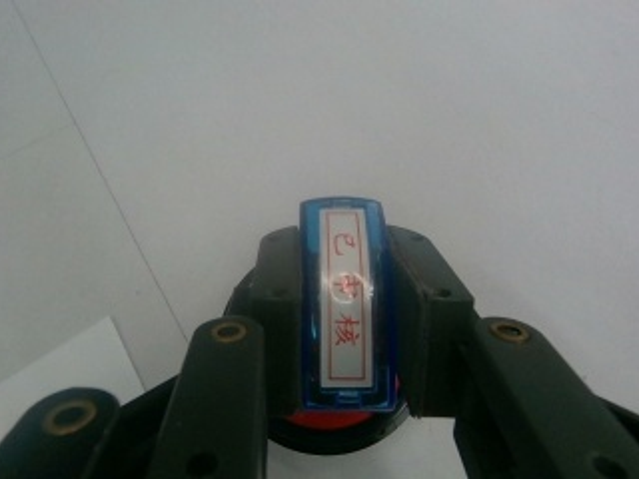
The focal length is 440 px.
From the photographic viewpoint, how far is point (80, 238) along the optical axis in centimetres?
17.2

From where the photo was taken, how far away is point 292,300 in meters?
0.076

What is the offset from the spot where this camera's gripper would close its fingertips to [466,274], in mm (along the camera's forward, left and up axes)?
(52, -50, -7)

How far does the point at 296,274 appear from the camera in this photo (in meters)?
0.085

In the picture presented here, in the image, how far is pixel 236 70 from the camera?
208 millimetres

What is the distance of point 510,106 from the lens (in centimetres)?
19.8

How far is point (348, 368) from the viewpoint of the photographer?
3.44 inches

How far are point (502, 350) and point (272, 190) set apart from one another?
128mm

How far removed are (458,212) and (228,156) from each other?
0.099m

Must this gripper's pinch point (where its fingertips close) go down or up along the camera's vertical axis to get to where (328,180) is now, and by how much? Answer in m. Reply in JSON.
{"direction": "up", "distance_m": 0.031}

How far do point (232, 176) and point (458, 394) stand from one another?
13.4cm

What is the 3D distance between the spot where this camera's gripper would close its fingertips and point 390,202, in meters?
0.073

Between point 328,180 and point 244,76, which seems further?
point 244,76

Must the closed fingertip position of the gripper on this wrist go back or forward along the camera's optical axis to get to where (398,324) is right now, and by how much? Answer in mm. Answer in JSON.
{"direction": "back", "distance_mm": 25}

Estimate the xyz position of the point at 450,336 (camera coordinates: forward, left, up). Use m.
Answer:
(0.076, -0.023, -0.017)

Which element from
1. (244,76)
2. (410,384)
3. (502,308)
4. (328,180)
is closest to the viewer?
(410,384)

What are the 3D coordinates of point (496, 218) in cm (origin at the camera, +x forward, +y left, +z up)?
(17.4, -7.0, 0.8)

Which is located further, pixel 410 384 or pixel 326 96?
pixel 326 96

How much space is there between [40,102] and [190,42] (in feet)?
0.256

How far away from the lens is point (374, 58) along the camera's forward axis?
211 millimetres

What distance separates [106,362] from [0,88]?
15.3 centimetres

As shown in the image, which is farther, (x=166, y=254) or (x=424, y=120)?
(x=424, y=120)

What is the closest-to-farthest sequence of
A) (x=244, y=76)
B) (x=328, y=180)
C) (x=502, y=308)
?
1. (x=502, y=308)
2. (x=328, y=180)
3. (x=244, y=76)

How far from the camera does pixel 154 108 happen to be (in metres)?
0.199

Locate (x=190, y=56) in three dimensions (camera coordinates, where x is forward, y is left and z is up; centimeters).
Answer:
(21.3, 6.4, 9.1)

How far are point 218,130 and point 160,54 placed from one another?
59mm

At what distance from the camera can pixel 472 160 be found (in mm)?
186
